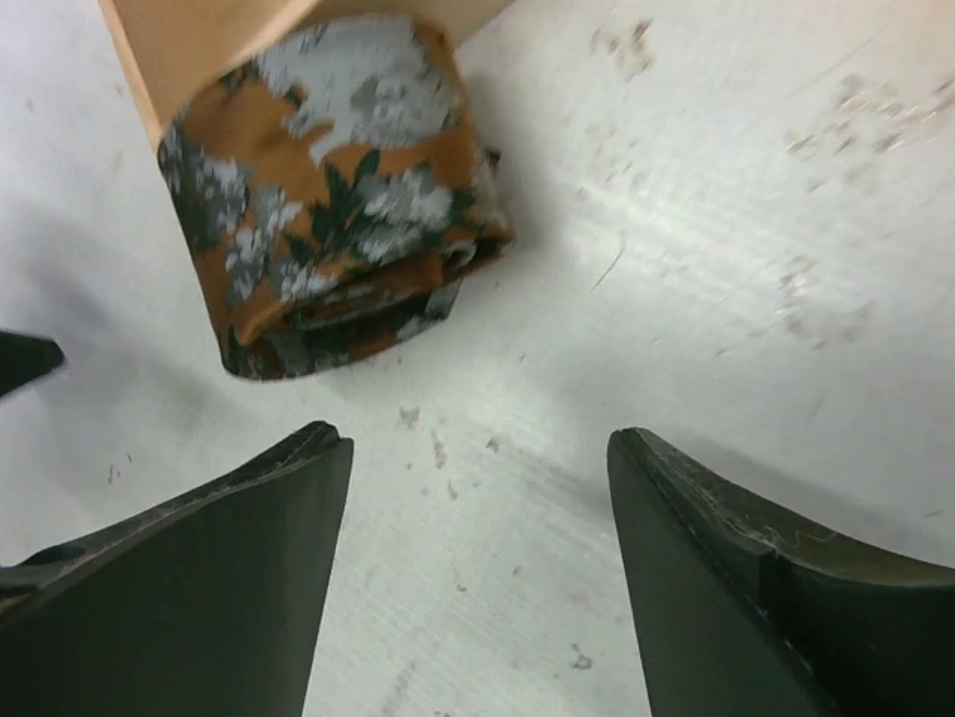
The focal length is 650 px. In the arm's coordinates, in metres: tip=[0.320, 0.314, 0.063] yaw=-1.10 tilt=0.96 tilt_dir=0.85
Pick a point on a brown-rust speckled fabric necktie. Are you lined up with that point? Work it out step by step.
Brown-rust speckled fabric necktie: at (324, 163)
Where the gripper would land if lowered straight down: (563, 415)
Gap right in the image ≈ -0.045 m
Gap up in the image ≈ 0.068 m
Image right, in the arm's axes = (cos(yaw), sin(yaw)) = (cos(-1.10), sin(-1.10)) = (0.454, -0.891)
Image up, in the arm's axes = (-sin(yaw), cos(yaw)) = (0.891, 0.454)
Move = gap right · image right + gap up · image up = -0.045 · (0.454, -0.891) + 0.068 · (0.891, 0.454) = (0.040, 0.071) m
Goal = tip + move = (0.320, 0.314) + (0.040, 0.071) = (0.360, 0.385) m
Length of the move = √(0.040² + 0.071²) = 0.081 m
Lined up (within 0.02 m)? 0.081 ≥ 0.02, so no
